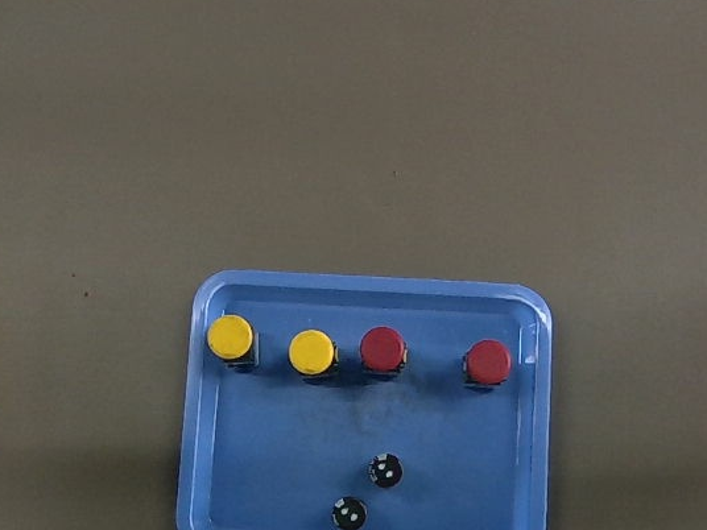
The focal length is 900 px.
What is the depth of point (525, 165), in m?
0.881
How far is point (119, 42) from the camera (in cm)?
88.9
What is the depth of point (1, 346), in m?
0.854
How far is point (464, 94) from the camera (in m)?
0.887
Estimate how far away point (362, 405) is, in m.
0.848
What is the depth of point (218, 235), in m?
0.876
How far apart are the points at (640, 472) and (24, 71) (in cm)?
71.0
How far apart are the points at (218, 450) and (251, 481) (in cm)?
4.3
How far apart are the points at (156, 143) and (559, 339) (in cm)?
43.6
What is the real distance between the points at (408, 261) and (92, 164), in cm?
32.2
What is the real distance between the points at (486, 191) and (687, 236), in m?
0.201
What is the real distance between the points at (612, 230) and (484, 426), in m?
0.229
